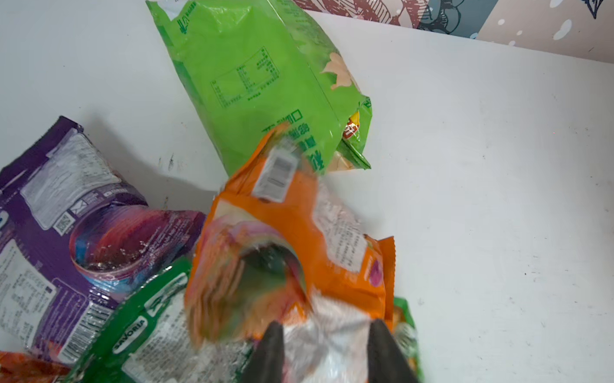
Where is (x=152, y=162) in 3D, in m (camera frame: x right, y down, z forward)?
(-0.141, -0.026, 0.278)

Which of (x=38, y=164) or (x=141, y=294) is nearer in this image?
(x=141, y=294)

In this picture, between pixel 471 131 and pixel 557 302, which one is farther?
pixel 471 131

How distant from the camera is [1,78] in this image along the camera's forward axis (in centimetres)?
28.9

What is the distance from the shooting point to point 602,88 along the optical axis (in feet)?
1.215

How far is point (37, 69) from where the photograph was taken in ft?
0.968

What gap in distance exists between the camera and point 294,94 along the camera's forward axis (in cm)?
22.4

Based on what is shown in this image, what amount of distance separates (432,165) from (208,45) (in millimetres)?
243

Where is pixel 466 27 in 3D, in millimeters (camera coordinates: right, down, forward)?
(222, -214, 376)

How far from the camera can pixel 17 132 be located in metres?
0.274

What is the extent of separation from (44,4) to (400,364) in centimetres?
45.6

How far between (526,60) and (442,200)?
0.252 m

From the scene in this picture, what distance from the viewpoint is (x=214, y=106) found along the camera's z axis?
23.4 cm

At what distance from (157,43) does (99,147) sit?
0.124 meters

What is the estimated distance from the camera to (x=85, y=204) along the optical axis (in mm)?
217

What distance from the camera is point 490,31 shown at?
380 mm

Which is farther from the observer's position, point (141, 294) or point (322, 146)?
point (322, 146)

